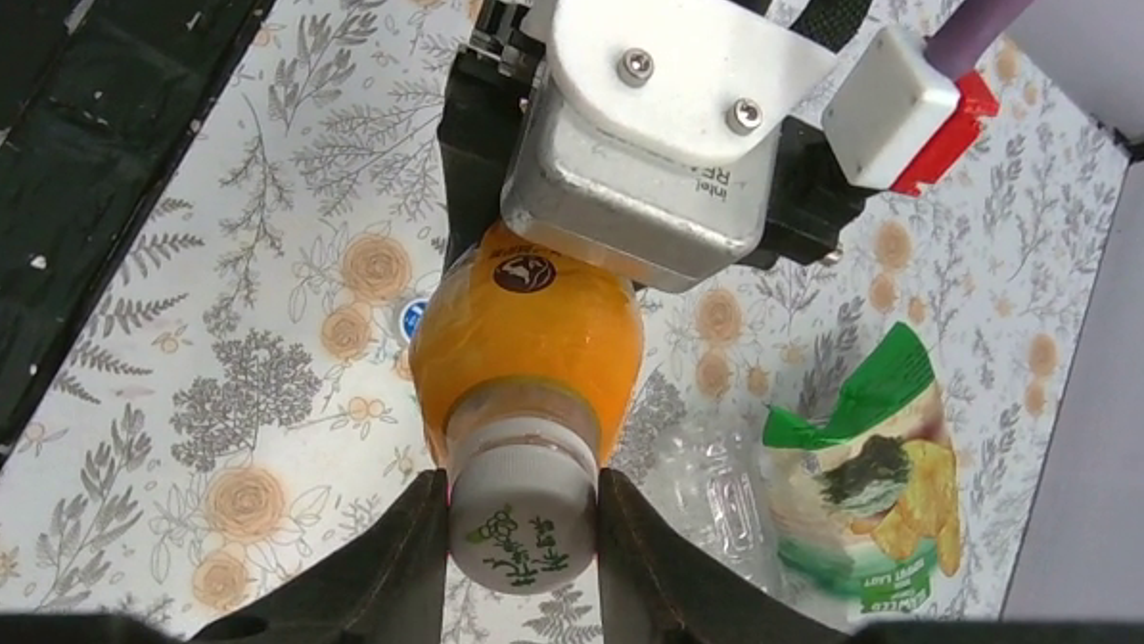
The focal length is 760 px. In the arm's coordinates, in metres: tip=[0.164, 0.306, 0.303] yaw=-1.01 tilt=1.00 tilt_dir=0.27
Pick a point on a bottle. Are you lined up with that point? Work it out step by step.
Bottle: at (524, 359)
Where the gripper would land if lowered straight down: (524, 488)
Offset right in the image ≈ 0.003 m
Offset up in the image ≈ 0.026 m
Image right, in the arm's axes = (cos(yaw), sin(yaw)) = (cos(-1.01), sin(-1.01)) = (0.532, -0.847)
Image up, in the arm's axes = (-sin(yaw), cos(yaw)) = (0.847, 0.532)
Move = offset right × image right + offset up × image up = 0.003 × (0.532, -0.847) + 0.026 × (0.847, 0.532) = (0.024, 0.011) m
New position = tip + move = (0.164, 0.306) + (0.024, 0.011) = (0.188, 0.317) m
Length of the move = √(0.024² + 0.011²) = 0.026 m
Lined up (within 0.02 m)? 0.026 ≥ 0.02, so no
